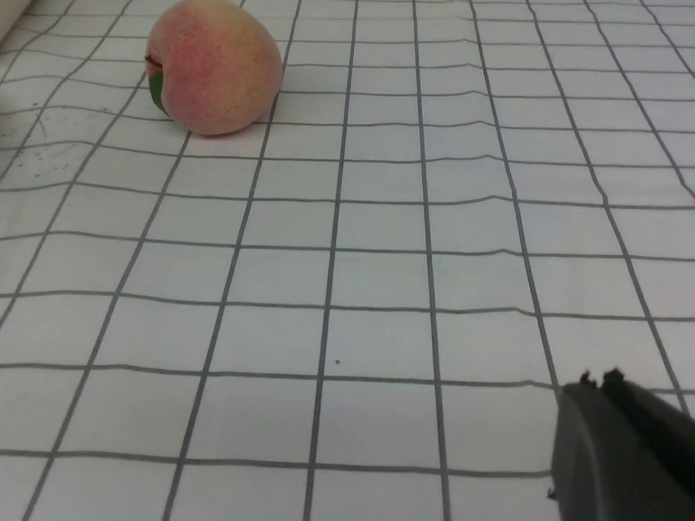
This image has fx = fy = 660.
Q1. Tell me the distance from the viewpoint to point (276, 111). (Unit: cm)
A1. 43.3 centimetres

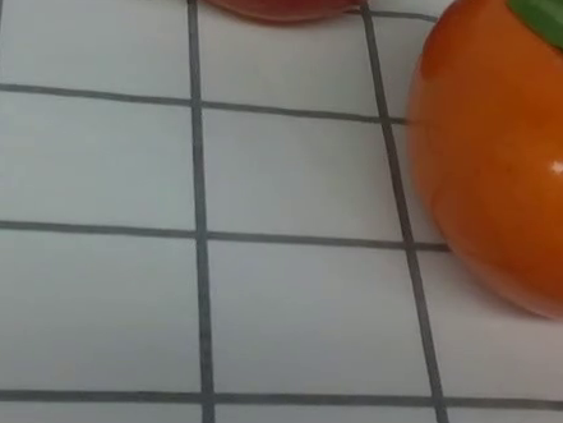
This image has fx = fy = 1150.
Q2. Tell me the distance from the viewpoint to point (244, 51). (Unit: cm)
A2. 28.8 centimetres

